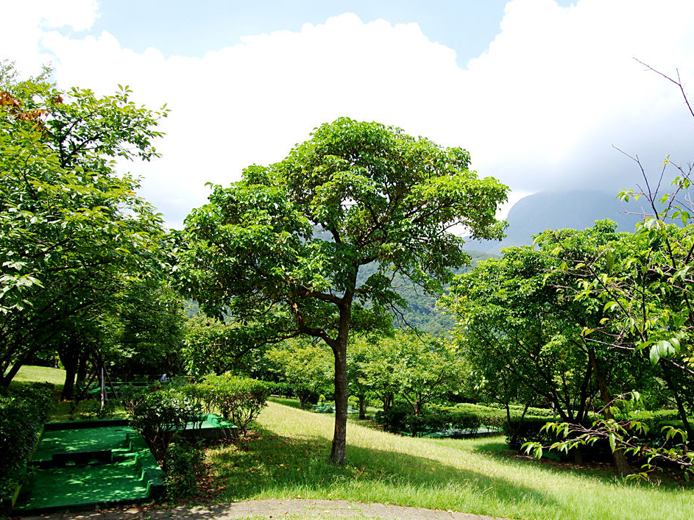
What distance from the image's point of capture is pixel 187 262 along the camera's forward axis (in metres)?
8.77

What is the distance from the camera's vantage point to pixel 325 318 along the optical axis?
1076 cm

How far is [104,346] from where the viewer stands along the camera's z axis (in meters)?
15.5

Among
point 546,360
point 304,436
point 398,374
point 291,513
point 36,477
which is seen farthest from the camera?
point 398,374

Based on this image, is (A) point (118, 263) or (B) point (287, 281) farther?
(B) point (287, 281)

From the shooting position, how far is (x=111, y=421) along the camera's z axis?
1448 centimetres

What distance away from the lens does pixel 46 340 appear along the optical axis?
10798 mm

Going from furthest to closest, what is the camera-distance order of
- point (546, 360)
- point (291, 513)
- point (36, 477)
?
point (546, 360) > point (36, 477) > point (291, 513)

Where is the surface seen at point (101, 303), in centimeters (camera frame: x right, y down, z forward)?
(-459, 84, 955)

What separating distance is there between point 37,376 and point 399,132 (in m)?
29.1

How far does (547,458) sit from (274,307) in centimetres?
1484

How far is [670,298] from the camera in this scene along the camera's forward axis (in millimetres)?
11429

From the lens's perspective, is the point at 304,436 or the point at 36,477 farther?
the point at 304,436

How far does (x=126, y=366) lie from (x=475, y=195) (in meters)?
20.2

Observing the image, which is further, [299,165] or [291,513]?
[299,165]

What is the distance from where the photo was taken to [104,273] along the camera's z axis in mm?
8238

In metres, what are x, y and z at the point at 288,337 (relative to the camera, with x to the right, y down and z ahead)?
(-1.26, 1.74, 10.96)

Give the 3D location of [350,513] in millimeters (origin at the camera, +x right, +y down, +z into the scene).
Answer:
(66, 3910, 7440)

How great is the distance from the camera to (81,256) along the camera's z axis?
23.9 feet

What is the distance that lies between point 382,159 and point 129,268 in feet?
16.6

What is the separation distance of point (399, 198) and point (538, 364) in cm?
1066

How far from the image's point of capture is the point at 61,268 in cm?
703

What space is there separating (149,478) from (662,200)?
8.66m
